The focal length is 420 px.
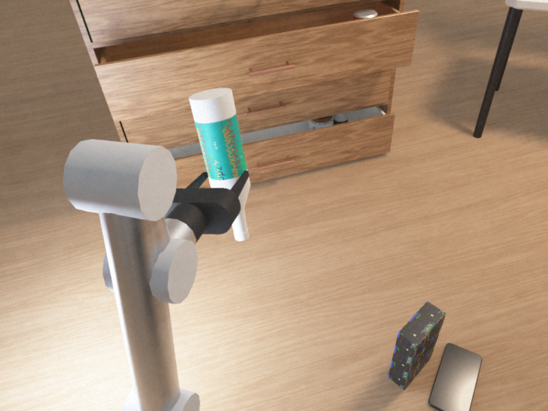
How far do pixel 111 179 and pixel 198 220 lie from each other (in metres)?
0.21

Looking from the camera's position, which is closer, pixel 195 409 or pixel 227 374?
pixel 195 409

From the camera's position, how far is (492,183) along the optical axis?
1.29m

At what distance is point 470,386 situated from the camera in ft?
2.73

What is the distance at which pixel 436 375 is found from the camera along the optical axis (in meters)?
0.86

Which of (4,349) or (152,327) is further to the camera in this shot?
(4,349)

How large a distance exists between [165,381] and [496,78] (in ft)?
4.27

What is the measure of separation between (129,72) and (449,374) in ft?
3.15

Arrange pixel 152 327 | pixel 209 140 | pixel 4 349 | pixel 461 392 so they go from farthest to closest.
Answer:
pixel 4 349, pixel 461 392, pixel 209 140, pixel 152 327

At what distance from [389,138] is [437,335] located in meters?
0.74

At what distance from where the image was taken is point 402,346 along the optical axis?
2.514ft

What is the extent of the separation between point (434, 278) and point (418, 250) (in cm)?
9.5

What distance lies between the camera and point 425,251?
3.637ft

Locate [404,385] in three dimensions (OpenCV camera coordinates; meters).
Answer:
(0.258, 0.357, 0.833)

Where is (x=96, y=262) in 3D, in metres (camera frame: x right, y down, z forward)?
(-0.489, 0.156, 1.163)

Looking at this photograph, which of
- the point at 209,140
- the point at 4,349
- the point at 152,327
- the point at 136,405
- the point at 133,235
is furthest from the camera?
the point at 4,349

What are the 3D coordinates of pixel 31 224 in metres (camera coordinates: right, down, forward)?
(-0.749, 0.058, 1.300)

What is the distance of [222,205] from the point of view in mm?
641

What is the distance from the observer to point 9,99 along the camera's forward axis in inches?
77.71

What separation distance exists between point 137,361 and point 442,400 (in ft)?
1.94

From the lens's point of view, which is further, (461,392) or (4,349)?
(4,349)

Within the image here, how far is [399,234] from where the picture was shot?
45.70 inches

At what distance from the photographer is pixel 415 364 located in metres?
0.80
